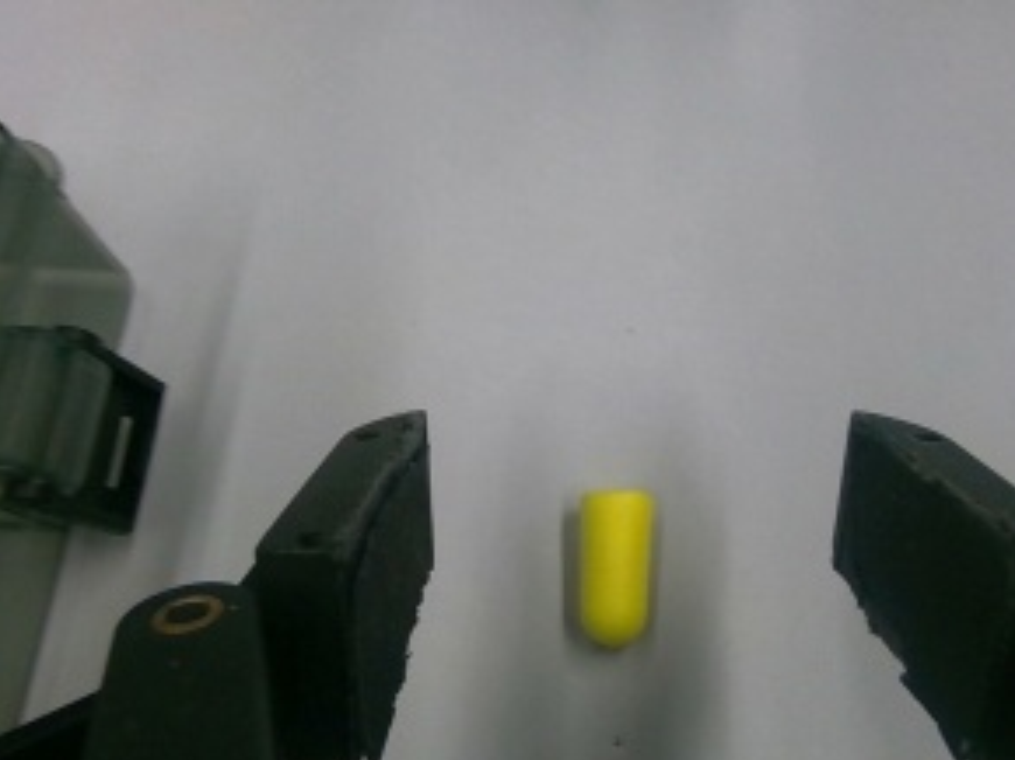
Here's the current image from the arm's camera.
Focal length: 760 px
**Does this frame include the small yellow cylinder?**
yes

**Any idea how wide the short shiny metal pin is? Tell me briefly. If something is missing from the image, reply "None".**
None

